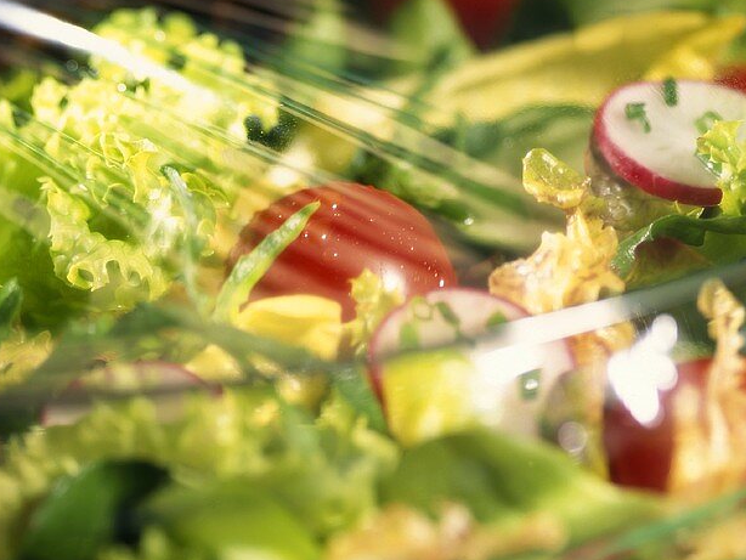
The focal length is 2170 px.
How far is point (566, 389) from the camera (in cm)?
26.8
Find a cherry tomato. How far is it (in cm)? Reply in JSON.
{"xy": [659, 443], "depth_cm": 27.1}
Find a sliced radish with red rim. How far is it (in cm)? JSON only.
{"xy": [672, 135], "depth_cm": 33.8}
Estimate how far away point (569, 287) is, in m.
0.307
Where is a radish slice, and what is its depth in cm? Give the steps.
Position in the image: (479, 377)
Opposite edges: (369, 350), (557, 379)
Apparent span = √((557 − 369)² + (379 − 350)²) = 190 px
Physical span ≈ 2.3 cm
Depth = focal length × physical span / apparent span = 2170 × 2.3 / 190 = 26.3 cm
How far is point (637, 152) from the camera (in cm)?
33.6
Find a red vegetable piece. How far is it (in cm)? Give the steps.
Position in the image: (348, 243)
Opposite edges: (241, 241), (447, 254)
Apparent span = √((447 − 241)² + (254 − 241)²) = 206 px
Physical span ≈ 3.1 cm
Depth = focal length × physical span / apparent span = 2170 × 3.1 / 206 = 32.7 cm
